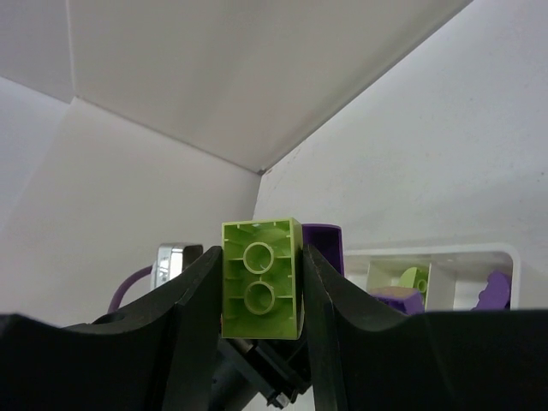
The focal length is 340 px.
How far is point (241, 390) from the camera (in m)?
0.255
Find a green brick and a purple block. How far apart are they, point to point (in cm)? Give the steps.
Green brick: pixel (261, 250), depth: about 13.6 cm
Purple block: pixel (324, 235), depth: about 17.5 cm
Difference across the image: about 3.1 cm
Depth difference = 17.5 - 13.6 = 3.9 cm
Distance = sqrt(difference across the image^2 + depth difference^2) = sqrt(3.1^2 + 3.9^2) = 5.0 cm
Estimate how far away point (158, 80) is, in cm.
75.0
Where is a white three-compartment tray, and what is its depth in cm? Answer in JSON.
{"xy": [459, 269], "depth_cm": 30.6}
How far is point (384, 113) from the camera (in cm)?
54.5
